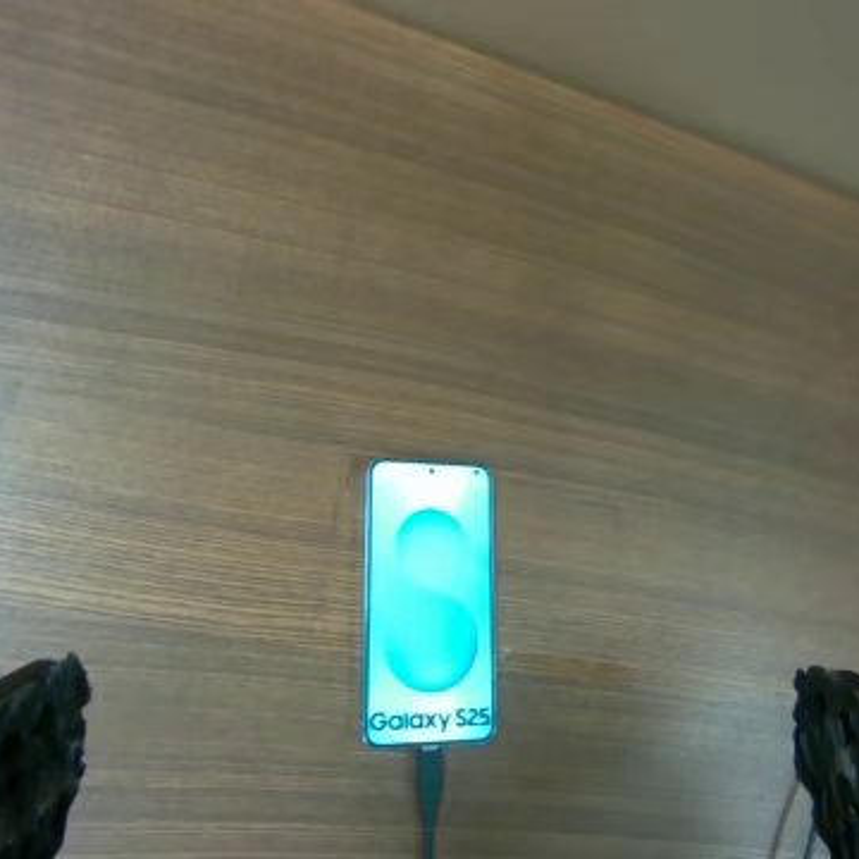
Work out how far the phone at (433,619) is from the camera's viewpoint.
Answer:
0.405 m.
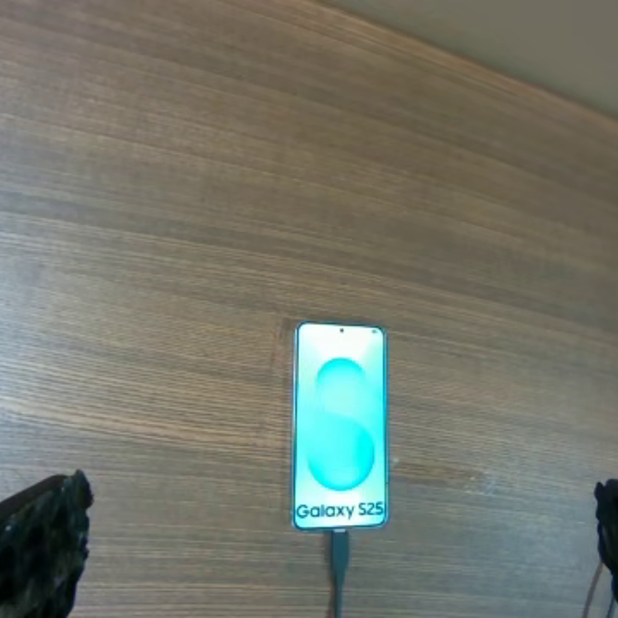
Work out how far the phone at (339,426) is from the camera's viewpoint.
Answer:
0.403 m.
